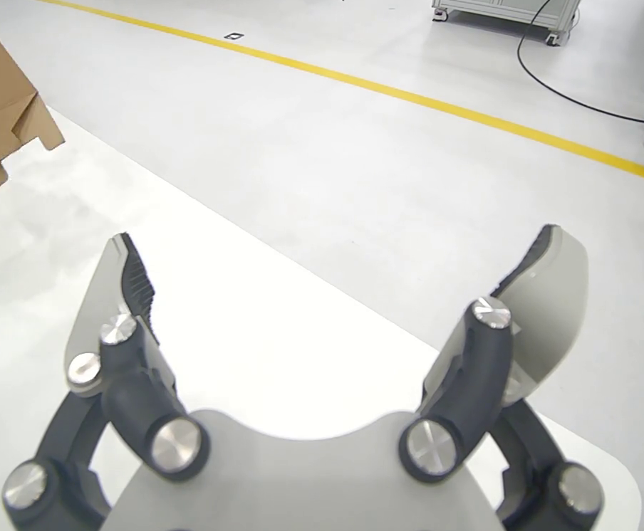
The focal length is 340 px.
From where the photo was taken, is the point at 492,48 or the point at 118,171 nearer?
the point at 118,171

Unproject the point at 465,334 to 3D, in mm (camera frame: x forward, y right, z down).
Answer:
(78, 32, 15)

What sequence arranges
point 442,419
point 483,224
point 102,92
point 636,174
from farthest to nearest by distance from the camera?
point 102,92, point 636,174, point 483,224, point 442,419

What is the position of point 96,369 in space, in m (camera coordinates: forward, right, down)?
(0.082, -0.053, 0.024)

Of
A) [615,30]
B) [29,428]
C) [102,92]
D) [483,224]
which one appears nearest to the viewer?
[29,428]

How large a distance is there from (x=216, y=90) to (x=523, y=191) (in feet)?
5.02

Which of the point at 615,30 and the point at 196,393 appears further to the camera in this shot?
the point at 615,30

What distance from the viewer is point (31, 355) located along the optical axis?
0.34m

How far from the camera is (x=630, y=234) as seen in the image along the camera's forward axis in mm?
1155

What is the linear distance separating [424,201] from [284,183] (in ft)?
1.77

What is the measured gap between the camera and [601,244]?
3.714 ft

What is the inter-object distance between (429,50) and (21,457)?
8.065 feet

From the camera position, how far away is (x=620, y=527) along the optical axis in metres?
0.25

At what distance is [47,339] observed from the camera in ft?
1.14

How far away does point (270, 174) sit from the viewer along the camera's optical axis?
1.33 metres

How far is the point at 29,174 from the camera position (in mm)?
479

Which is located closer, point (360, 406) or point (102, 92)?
point (360, 406)

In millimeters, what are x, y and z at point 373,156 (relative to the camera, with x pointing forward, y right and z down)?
(1399, 215, -463)

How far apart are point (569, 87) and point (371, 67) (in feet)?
3.81

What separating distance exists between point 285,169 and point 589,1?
11.972 ft

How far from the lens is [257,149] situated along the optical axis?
140.5 cm

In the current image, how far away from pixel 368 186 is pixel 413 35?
1.55 meters

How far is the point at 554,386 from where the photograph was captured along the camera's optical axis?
0.88 meters
